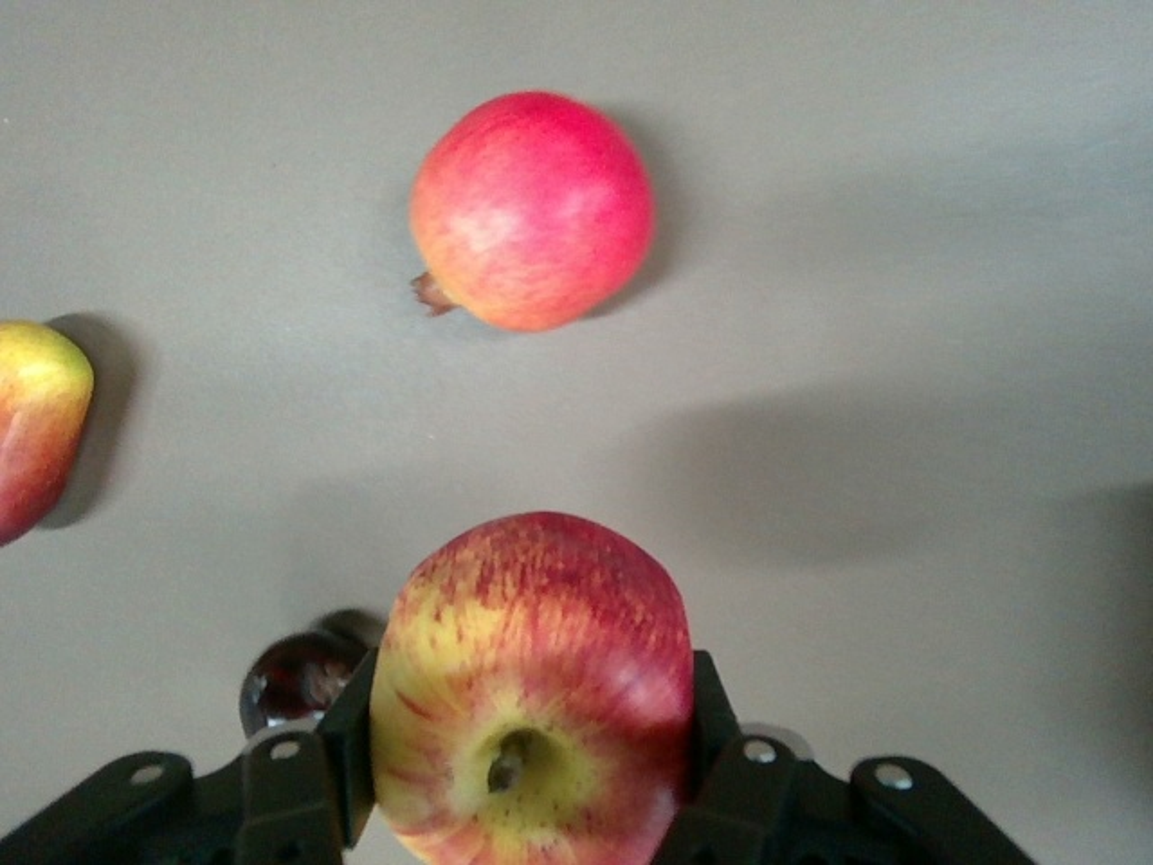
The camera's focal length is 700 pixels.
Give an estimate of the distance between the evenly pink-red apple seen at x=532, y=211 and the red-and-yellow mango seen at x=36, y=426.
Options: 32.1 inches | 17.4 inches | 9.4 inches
9.4 inches
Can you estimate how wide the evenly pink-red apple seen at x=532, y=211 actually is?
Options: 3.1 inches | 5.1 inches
3.1 inches
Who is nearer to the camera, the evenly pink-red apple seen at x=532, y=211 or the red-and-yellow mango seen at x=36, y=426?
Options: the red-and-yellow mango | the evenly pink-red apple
the evenly pink-red apple
